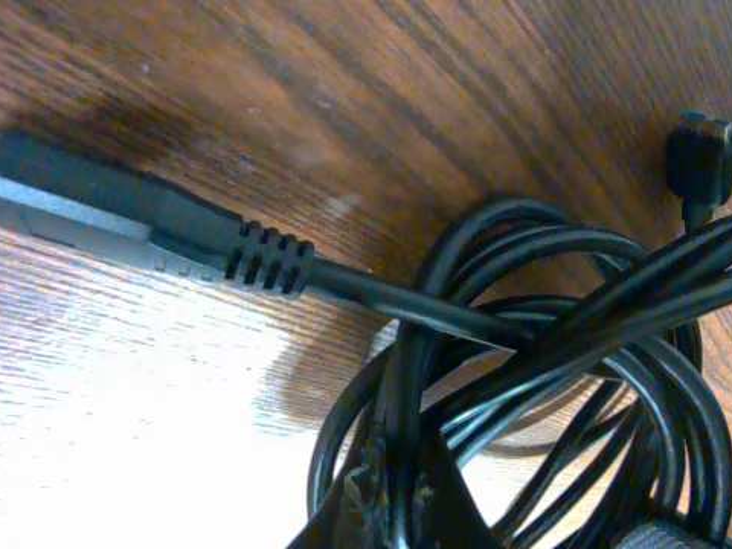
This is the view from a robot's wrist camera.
The distance between the lens and the small connector near x=705, y=153 is 12 cm.
Out of the long ribbed plug near x=122, y=229 and the spot at pixel x=471, y=375, closest to the camera is the long ribbed plug near x=122, y=229.
In the real scene, the long ribbed plug near x=122, y=229 and the spot at pixel x=471, y=375 are separated by 9 cm, point to point.
In this photo, of the spot at pixel x=694, y=223 and the spot at pixel x=99, y=205, the one closer to the camera is the spot at pixel x=99, y=205.
Depth-wise, of the spot at pixel x=199, y=37 and the spot at pixel x=568, y=441, the nearer is the spot at pixel x=199, y=37.
The camera is separated from the spot at pixel x=17, y=260 by 8 cm.
The estimated depth of the spot at pixel x=0, y=313 from the camera is 8 cm.
distance from the spot at pixel x=199, y=37 to the small connector near x=705, y=153 is roughly 12 cm
